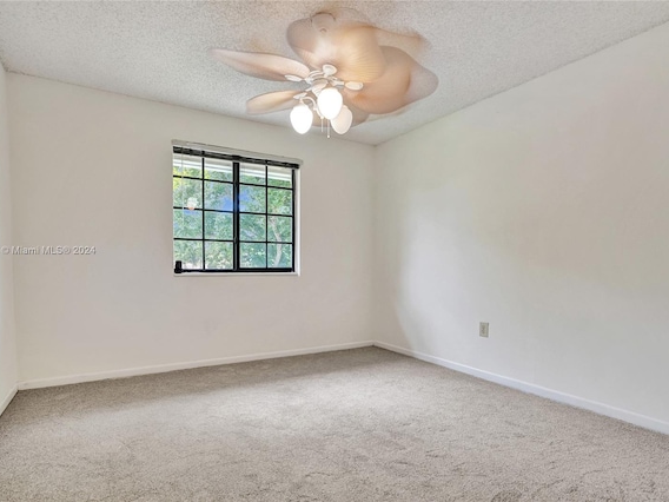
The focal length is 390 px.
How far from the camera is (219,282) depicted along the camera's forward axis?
3.72 metres

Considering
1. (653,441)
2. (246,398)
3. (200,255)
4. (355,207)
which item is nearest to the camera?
(653,441)

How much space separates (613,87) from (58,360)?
4384mm

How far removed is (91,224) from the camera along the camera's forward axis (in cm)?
312

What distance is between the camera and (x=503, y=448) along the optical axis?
2.10 meters

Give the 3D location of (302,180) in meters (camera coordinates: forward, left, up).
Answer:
(4.22, 0.35, 0.75)

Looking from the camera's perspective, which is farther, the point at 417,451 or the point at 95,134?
the point at 95,134

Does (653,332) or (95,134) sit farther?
(95,134)

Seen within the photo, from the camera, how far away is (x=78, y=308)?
3.07 metres

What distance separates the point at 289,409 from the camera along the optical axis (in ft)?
8.58

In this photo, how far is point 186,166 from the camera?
12.0ft

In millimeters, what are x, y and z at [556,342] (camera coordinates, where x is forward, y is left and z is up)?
(2881, -1590, -655)

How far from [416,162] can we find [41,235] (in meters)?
3.40

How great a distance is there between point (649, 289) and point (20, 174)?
14.2 ft

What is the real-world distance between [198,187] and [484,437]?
307 centimetres

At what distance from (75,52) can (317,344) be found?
3.29 m

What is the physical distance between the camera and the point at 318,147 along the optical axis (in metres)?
4.33

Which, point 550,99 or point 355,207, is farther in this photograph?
point 355,207

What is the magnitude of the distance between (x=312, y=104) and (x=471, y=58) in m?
1.12

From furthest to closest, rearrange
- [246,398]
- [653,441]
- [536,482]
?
[246,398] > [653,441] > [536,482]

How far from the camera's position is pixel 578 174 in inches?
108

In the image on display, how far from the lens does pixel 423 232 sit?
402cm

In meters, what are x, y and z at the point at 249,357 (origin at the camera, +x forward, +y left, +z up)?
(3.85, 0.84, -1.05)
